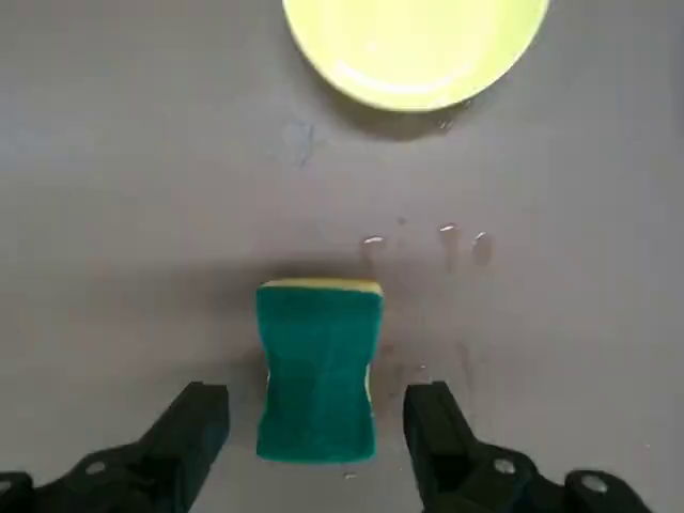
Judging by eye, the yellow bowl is 22 cm from the camera.
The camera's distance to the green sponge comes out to 22 cm.
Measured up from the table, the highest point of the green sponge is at 3 cm.
